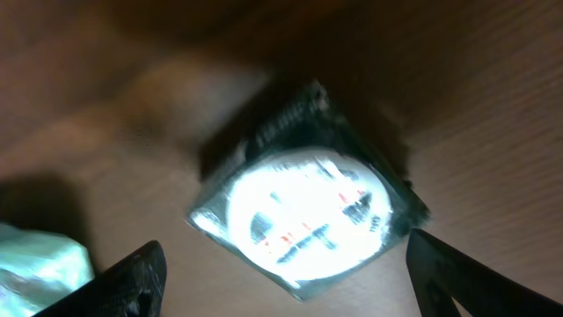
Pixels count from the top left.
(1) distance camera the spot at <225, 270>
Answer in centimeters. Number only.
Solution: 14.7
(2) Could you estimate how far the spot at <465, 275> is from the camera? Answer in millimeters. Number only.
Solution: 68
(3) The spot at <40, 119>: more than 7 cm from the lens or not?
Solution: Yes
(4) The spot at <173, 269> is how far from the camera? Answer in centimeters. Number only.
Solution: 14.6
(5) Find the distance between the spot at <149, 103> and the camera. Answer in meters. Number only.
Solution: 0.105
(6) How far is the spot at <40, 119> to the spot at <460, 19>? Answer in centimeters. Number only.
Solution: 15.4
